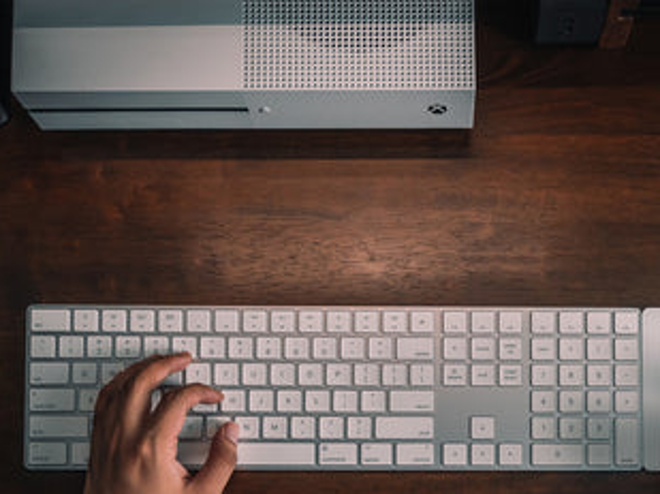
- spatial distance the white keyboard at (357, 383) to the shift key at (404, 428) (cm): 4
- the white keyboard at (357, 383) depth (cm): 64
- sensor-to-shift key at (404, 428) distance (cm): 64
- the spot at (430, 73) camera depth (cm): 61
